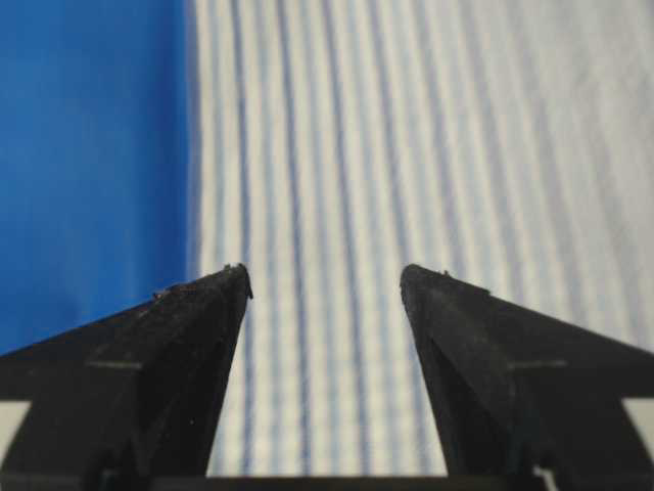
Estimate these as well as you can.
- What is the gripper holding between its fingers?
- The gripper isn't holding anything.
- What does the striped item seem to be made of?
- It seems to be made of fabric.
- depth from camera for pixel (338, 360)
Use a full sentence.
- The camera is separated from pixel (338, 360) by 0.321 m.
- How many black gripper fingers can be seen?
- Two fingers.
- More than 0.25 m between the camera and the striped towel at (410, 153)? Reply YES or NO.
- YES
